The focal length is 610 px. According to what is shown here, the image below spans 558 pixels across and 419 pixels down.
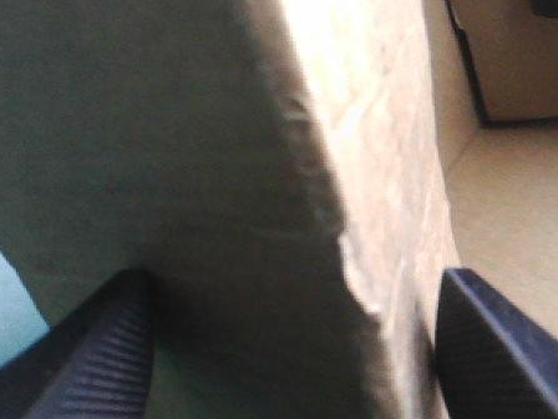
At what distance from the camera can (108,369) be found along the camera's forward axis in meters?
0.096

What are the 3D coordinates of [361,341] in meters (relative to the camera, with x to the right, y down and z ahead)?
(0.013, 0.021, 0.101)

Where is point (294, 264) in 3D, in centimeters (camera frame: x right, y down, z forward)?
(0.2, 0.9, 9.7)

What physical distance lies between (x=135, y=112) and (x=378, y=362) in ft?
0.185

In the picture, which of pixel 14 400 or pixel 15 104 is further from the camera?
pixel 15 104

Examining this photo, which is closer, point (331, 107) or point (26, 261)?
point (331, 107)

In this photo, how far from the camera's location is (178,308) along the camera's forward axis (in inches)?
4.69

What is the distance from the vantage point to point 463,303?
0.104 meters

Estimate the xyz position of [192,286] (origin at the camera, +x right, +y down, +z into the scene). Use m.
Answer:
(-0.016, 0.014, 0.113)

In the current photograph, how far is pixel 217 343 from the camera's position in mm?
120

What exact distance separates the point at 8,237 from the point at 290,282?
68mm

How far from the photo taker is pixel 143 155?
0.326 ft

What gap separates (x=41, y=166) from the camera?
0.114 metres

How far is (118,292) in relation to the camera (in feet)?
0.346

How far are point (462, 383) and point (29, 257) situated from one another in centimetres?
9.0

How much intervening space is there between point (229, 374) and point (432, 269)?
0.164 ft

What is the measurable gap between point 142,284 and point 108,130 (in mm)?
28

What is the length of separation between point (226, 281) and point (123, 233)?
0.021 metres

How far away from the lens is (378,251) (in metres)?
0.101

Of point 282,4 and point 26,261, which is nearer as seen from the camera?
point 282,4

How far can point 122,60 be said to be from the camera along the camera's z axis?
0.295 feet
